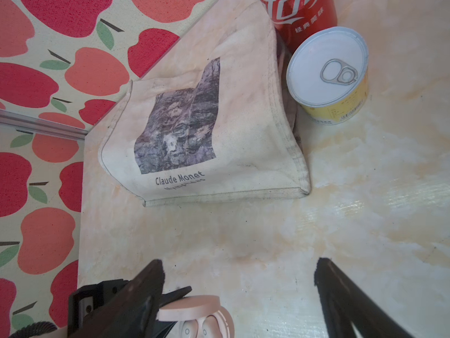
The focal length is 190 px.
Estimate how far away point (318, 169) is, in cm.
23.5
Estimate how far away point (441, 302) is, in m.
0.166
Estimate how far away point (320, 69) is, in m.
0.188
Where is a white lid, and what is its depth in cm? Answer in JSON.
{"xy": [335, 45], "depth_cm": 18.5}
